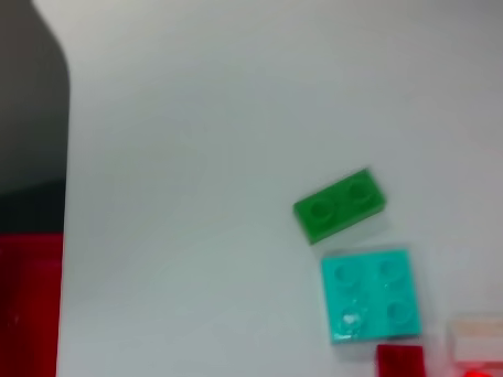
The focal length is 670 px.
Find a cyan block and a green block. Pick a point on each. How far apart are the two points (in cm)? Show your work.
Cyan block: at (370, 289), depth ≈ 24.4 cm
Green block: at (345, 203), depth ≈ 25.4 cm
Offset across the image ≈ 3.3 cm
Depth offset = 25.4 - 24.4 = 1.0 cm
Distance = √(offset across the image² + depth offset²) = √(3.3² + 1.0²) = 3.4 cm
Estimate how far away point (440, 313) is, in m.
0.247
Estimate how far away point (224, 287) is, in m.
0.262
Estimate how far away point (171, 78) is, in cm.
28.7
